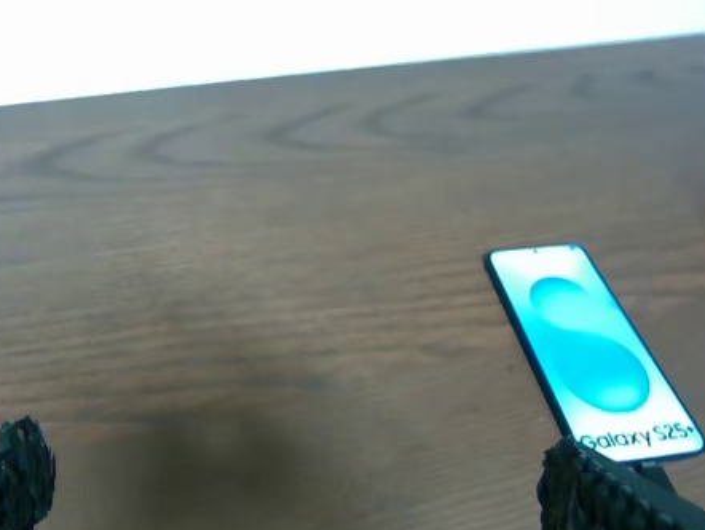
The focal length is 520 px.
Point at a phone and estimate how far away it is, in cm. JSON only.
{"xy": [619, 409], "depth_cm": 29.5}
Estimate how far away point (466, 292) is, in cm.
35.6
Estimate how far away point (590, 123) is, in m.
0.501
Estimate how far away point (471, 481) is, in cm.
27.3
